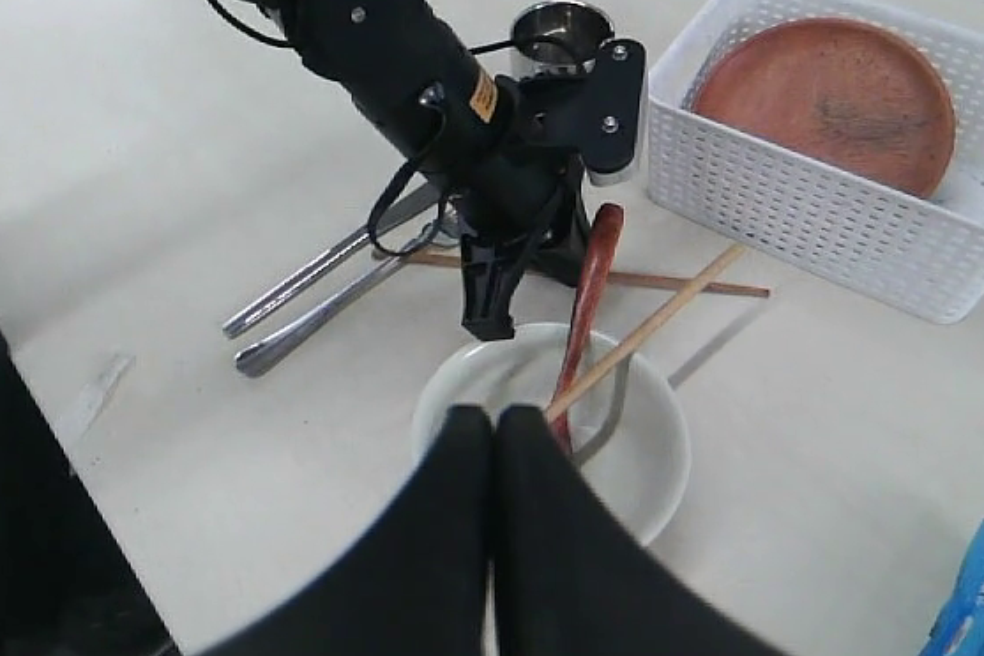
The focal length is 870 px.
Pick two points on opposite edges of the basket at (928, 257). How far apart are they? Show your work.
Real size ~ 16.6 cm
Edge pixels: (808, 269), (887, 8)
Apparent size = sqrt((887 - 808)**2 + (269 - 8)**2) = 273 px
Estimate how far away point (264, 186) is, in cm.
59.2
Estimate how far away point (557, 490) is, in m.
0.093
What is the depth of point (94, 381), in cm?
50.5
